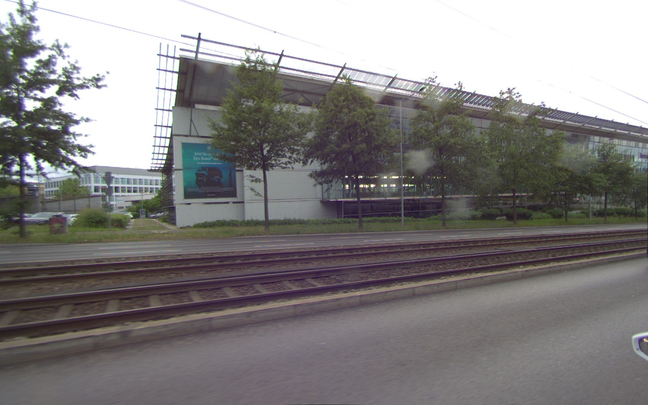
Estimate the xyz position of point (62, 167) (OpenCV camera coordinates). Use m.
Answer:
(-16.43, -2.21, 20.73)

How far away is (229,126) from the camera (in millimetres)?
20782

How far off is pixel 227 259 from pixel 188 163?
2980cm

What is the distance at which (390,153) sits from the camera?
27.6m

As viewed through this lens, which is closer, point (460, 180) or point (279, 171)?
point (460, 180)

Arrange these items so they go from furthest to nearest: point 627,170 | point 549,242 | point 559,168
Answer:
point 627,170, point 559,168, point 549,242

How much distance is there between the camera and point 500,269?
708 centimetres

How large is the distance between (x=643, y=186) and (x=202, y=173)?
68.7 metres

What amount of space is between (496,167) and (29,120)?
38613 millimetres

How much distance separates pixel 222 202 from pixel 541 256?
34036 mm

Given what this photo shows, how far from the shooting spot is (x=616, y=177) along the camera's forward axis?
48.5 metres

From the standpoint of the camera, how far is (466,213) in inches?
1774

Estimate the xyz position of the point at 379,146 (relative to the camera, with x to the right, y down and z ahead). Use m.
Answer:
(3.91, -4.13, 24.32)

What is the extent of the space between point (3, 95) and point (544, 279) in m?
24.7

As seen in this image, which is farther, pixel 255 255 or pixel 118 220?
pixel 118 220

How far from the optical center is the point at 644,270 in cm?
804

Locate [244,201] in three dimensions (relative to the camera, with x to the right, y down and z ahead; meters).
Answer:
(-9.42, -0.40, 38.30)

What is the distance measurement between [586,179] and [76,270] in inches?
2025

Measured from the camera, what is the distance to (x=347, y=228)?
84.4 ft

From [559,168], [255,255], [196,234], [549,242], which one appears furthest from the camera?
[559,168]

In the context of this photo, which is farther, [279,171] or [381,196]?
[381,196]

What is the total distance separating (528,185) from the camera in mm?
41035

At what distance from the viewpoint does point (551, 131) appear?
33022mm
